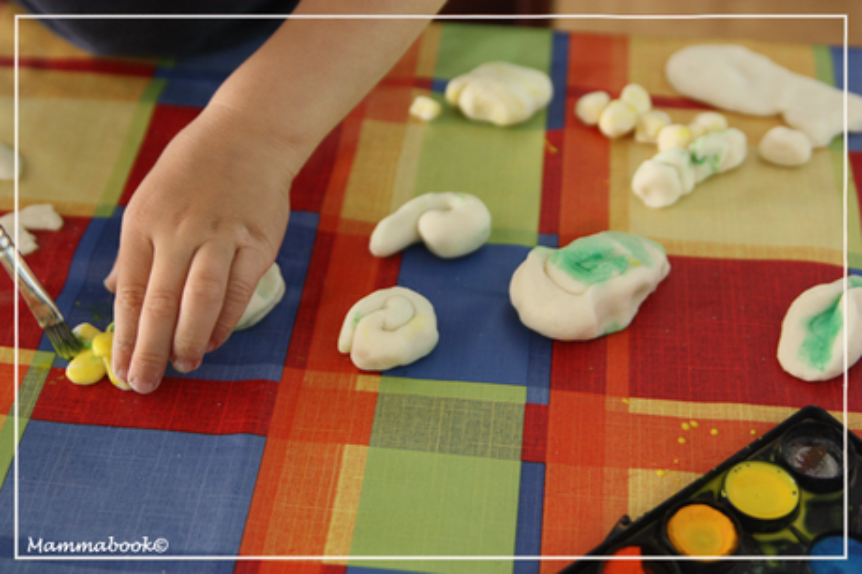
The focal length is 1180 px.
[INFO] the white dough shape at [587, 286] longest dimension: 6.3 centimetres.
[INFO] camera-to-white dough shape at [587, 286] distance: 46.5 centimetres.
